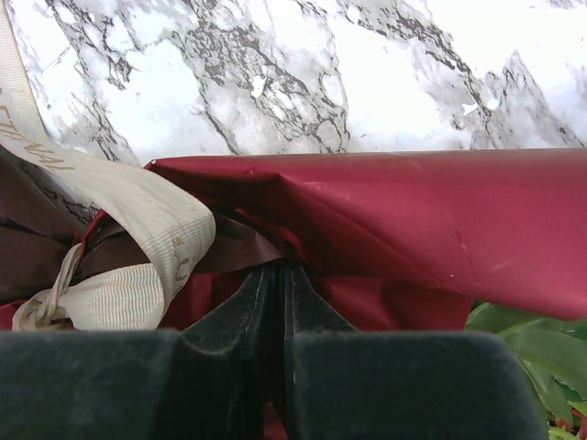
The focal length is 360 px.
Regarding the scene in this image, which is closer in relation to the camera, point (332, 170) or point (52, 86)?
point (332, 170)

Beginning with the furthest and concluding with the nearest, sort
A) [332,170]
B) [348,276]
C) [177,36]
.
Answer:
[177,36]
[348,276]
[332,170]

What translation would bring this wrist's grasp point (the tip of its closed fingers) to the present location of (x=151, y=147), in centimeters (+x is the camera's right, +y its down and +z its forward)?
(-5.6, -5.2, 0.5)

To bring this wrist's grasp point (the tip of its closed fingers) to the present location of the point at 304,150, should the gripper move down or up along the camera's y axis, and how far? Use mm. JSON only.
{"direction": "up", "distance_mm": 50}

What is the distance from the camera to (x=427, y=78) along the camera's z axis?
144 mm

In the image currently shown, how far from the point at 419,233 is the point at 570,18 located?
12.0cm

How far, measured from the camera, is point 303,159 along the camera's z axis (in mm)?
110

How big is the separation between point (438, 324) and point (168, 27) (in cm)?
15.3

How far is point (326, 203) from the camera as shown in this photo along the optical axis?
0.330ft

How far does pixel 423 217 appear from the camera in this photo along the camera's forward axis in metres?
0.092

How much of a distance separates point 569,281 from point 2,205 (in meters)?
0.175

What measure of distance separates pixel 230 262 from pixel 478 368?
103mm

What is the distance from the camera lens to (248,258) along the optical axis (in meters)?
0.125

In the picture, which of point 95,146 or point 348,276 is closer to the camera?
point 348,276

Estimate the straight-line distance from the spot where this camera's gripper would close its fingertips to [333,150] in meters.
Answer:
0.054

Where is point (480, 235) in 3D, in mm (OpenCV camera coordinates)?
(46, 3, 89)

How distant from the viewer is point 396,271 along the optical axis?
0.103m

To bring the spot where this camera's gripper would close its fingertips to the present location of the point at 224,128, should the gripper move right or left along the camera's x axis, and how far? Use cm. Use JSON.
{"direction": "left", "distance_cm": 2.5}

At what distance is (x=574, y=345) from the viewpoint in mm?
129

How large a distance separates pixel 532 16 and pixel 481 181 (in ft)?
0.312

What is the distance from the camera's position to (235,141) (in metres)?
0.152

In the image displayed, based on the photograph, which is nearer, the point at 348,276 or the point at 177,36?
the point at 348,276

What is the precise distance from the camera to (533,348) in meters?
0.133

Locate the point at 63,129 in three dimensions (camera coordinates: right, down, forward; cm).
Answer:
(-10.1, -4.0, 15.5)

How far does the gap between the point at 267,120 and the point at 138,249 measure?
0.237ft

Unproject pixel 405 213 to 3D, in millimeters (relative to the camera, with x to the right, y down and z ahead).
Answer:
(29, -2, 94)

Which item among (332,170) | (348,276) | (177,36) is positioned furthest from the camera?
(177,36)
